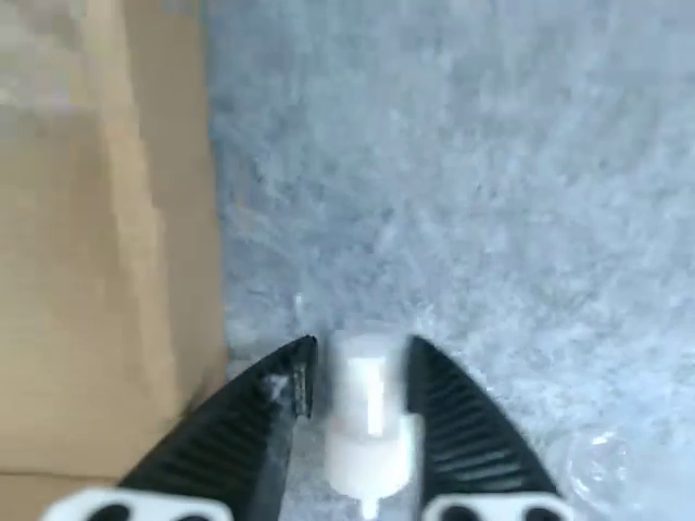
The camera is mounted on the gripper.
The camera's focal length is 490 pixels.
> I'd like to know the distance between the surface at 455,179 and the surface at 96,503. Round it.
I get 9 cm.
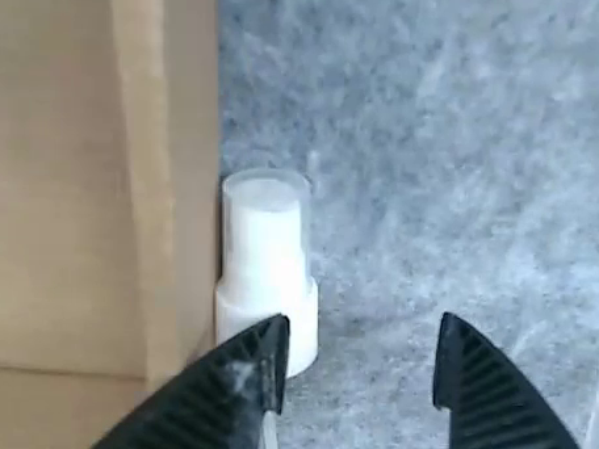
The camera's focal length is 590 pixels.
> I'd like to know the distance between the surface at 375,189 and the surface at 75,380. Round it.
I get 9 cm.
